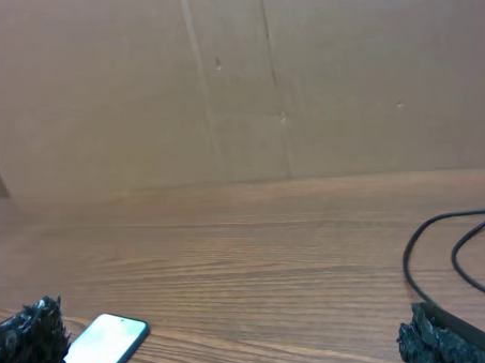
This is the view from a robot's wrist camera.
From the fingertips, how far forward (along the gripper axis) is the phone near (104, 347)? 7.2 inches.
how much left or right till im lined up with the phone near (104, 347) 5.7 inches to the left.
